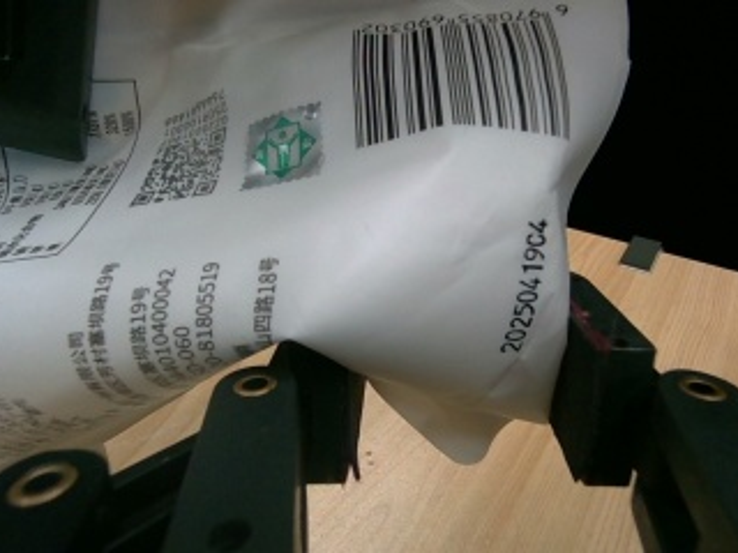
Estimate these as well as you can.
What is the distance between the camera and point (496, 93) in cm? Point (496, 93) is at a depth of 7.0 cm.
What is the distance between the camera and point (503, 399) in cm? Point (503, 399) sits 7.8 cm from the camera.
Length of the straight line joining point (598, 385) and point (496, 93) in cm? The distance of point (598, 385) from point (496, 93) is about 4.4 cm.
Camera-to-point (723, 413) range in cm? The camera is separated from point (723, 413) by 6.1 cm.
